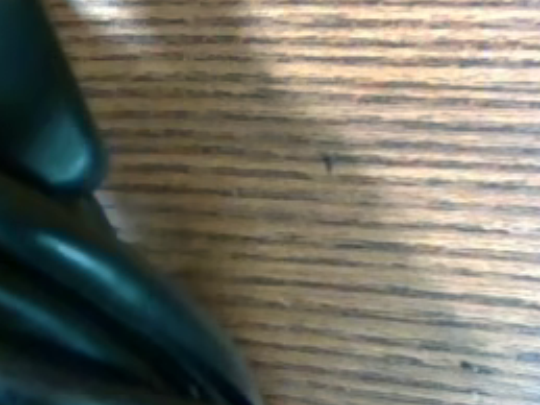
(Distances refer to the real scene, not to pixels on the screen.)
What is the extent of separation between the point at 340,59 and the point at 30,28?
0.036m

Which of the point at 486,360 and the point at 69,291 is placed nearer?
the point at 69,291

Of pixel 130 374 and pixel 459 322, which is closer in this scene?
pixel 130 374

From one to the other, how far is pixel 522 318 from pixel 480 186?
18mm

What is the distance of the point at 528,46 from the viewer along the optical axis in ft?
0.264

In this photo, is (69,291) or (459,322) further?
(459,322)

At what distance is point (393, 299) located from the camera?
0.091 meters

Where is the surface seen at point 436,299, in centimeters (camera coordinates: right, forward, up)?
(2.0, 9.0, -1.2)

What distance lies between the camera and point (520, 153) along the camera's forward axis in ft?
0.276

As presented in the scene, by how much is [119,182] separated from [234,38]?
0.078 feet

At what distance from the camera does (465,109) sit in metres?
0.083

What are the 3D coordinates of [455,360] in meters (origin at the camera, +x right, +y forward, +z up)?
(0.023, 0.092, -0.021)

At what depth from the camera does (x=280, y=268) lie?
0.091 meters

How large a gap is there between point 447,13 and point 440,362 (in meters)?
0.043

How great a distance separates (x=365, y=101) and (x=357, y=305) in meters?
0.026

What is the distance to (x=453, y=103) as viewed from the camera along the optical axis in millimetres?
83

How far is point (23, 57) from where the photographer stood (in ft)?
0.212

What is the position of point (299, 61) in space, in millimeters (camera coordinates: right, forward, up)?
(3, 83, 17)

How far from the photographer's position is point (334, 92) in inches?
3.29

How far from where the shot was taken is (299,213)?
8.8 cm

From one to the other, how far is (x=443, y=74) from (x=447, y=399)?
43 mm
